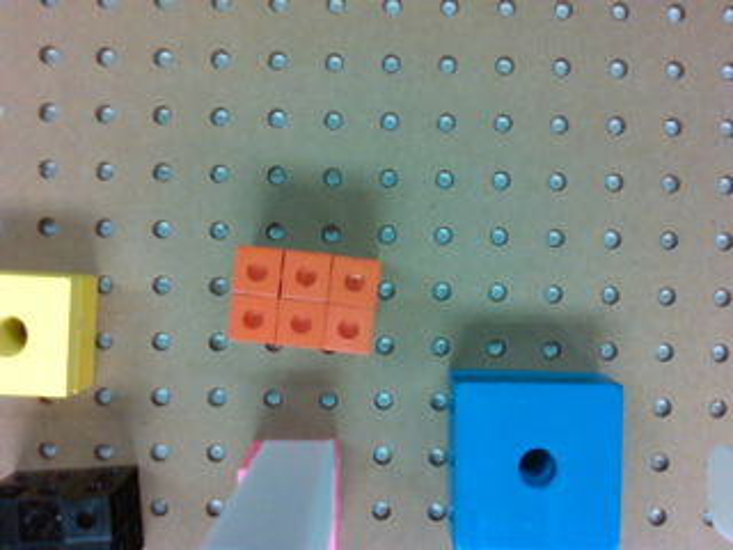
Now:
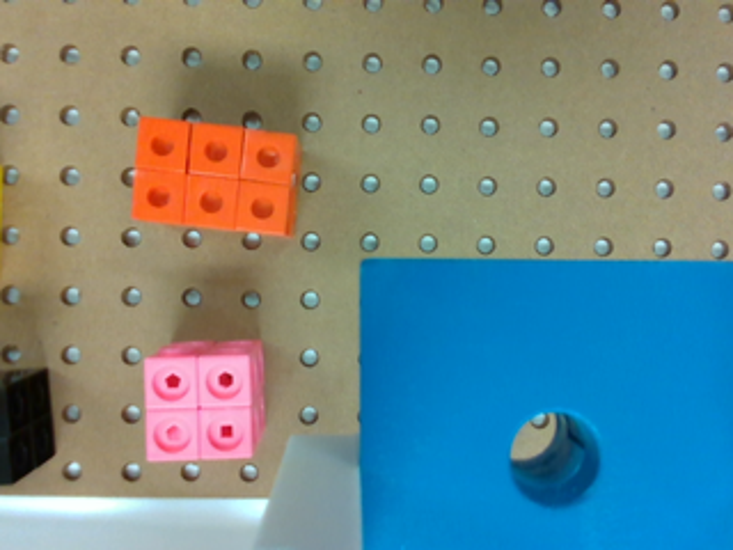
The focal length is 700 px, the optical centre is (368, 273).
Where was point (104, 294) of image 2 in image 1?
[191, 395]
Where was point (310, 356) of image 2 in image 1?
[383, 454]
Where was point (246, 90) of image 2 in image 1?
[326, 205]
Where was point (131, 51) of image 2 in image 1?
[219, 168]
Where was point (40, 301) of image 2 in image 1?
[131, 402]
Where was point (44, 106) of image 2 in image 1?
[138, 220]
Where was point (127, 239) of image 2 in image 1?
[213, 344]
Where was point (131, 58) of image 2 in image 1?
[219, 175]
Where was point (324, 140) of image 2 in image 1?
[398, 251]
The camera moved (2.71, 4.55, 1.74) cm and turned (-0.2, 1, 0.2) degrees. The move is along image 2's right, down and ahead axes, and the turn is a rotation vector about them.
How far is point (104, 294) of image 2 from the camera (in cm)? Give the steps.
In image 1: (191, 395)
Lens distortion: small
With the camera's turn undone = (191, 395) rotated by (0.2, -1, -0.2) degrees = (178, 394)
Parallax in y = 394 - 294 = 100 px
Pixels from centre = 394 - 273 = 121 px
Depth = (focal length * move down - pixels from centre * move ahead) / parallax = (700 * 4.55 - 121 * 1.74) / 100 = (3185 - 210.54) / 100 = 2974.46 / 100 = 29.7 cm
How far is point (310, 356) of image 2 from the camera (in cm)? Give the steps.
In image 1: (383, 454)
Lens distortion: small
With the camera's turn undone = (383, 454) rotated by (0.2, -1, -0.2) degrees = (371, 451)
Parallax in y = 451 - 356 = 95 px
Pixels from centre = 451 - 273 = 178 px
Depth = (focal length * move down - pixels from centre * move ahead) / parallax = (700 * 4.55 - 178 * 1.74) / 95 = (3185 - 309.72) / 95 = 2875.28 / 95 = 30.3 cm
